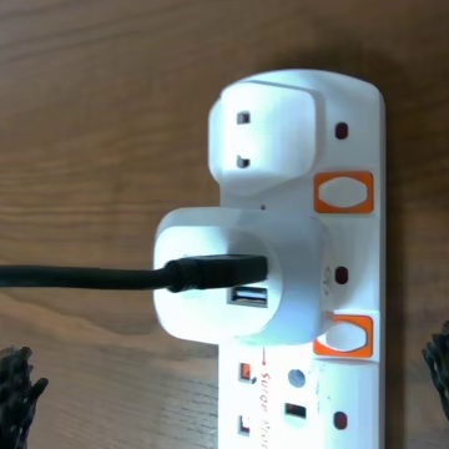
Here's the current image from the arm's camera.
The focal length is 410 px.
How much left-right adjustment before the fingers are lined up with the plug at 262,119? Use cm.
right: 1.9 centimetres

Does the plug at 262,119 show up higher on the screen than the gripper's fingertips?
yes

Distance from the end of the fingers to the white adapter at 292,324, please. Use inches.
1.8 inches

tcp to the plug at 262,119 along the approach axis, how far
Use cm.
9.8 centimetres

